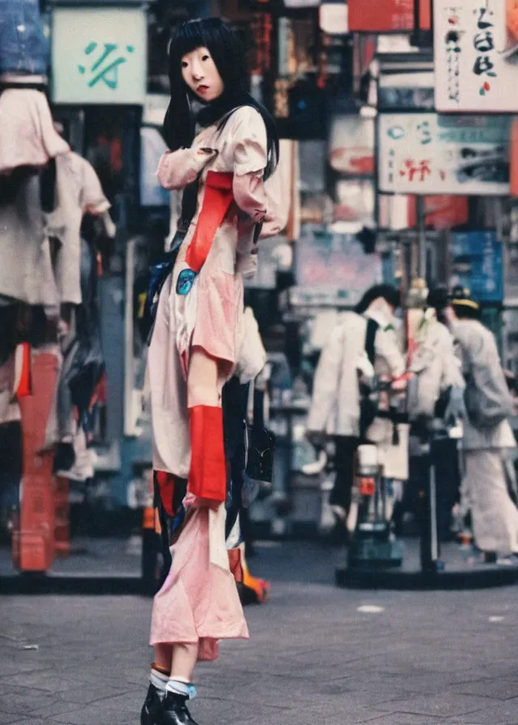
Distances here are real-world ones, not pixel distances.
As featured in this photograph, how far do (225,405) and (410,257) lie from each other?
8.77m

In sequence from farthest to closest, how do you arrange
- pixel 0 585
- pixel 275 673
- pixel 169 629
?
pixel 0 585
pixel 275 673
pixel 169 629

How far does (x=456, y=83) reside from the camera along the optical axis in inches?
339

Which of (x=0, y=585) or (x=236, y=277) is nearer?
(x=236, y=277)

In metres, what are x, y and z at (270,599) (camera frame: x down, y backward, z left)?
(1.23, -8.23, -0.06)

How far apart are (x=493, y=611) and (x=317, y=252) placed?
5.55m

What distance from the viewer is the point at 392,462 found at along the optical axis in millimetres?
10484

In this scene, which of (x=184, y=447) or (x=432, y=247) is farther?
(x=432, y=247)

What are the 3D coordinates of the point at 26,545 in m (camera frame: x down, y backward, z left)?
(0.99, -8.59, 1.26)

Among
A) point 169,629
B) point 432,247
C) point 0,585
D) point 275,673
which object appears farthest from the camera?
point 432,247

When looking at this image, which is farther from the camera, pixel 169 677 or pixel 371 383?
pixel 371 383

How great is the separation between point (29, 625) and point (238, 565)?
2.51 metres

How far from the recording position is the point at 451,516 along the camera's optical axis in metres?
11.2

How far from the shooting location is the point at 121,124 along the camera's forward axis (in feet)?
35.0

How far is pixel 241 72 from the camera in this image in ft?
15.0

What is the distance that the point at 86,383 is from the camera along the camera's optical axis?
8.35 metres

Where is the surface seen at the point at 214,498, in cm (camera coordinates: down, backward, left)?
(37, -427, 12)

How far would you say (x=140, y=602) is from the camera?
799cm

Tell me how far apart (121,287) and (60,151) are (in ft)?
15.0

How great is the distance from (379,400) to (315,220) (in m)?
2.90

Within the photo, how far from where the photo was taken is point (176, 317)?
4.41 metres

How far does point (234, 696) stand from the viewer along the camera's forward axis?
16.8 ft

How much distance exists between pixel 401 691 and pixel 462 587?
3.91 m
